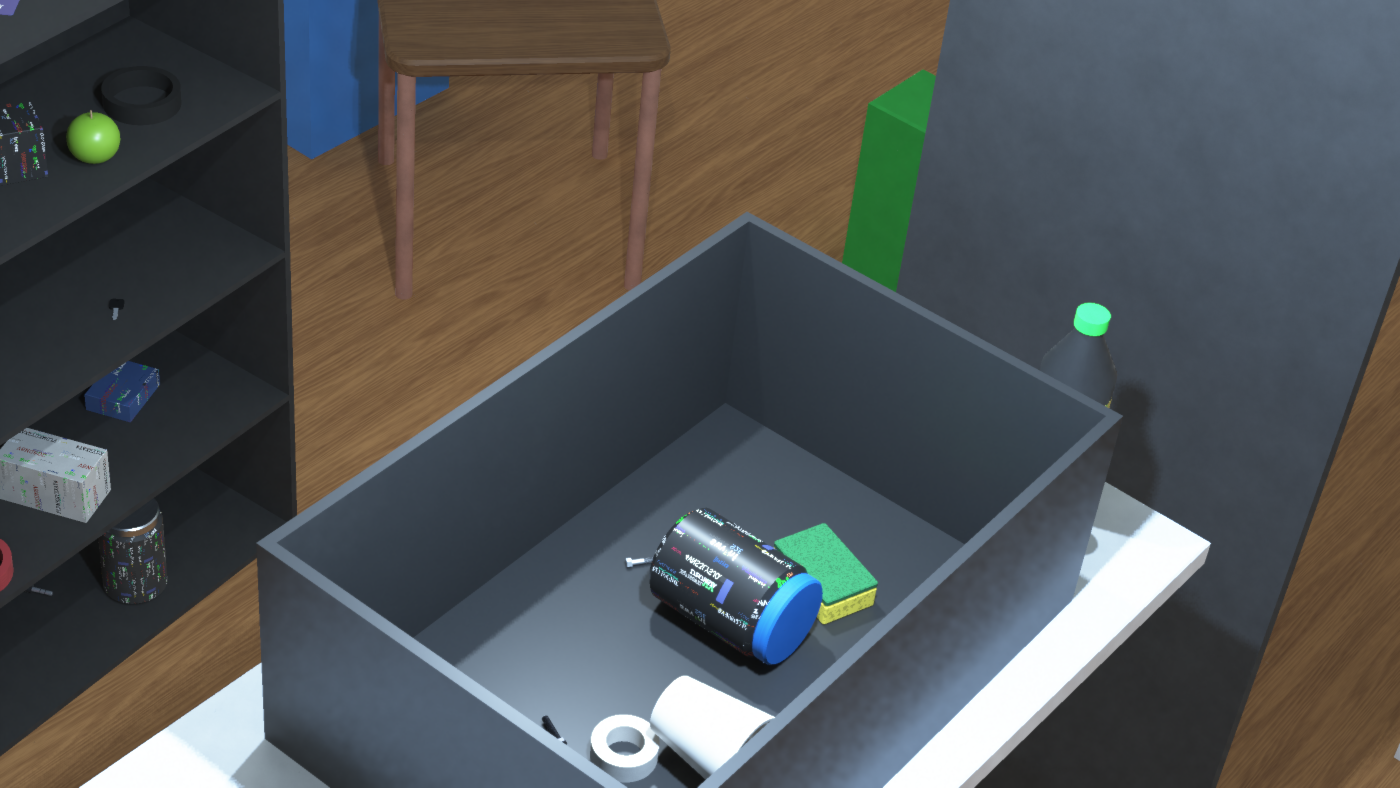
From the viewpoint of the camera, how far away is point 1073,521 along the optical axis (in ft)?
6.526

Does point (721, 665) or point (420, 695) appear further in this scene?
point (721, 665)

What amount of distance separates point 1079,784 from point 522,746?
4.302 feet

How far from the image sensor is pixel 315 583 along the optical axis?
1.727 m

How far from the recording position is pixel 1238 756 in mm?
3243

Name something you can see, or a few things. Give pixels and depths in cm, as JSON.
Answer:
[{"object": "cup", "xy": [704, 724], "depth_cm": 185.7}, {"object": "sponge", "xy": [831, 571], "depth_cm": 205.6}]

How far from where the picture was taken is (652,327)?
207.0 centimetres

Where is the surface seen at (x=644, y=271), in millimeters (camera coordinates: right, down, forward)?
(-94, -206, 3956)

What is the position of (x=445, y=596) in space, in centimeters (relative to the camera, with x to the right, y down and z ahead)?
(-21.7, 17.3, 200.1)

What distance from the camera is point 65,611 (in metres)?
3.234

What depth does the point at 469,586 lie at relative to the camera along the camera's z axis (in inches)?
79.78

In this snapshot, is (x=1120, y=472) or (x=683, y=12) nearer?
(x=1120, y=472)

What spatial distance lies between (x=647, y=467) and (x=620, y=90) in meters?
2.281

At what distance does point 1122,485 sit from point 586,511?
0.692 m

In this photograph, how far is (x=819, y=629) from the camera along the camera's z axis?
2042mm

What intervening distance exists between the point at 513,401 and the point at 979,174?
0.731 meters

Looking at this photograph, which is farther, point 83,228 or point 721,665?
point 83,228

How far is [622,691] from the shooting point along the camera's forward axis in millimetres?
1966
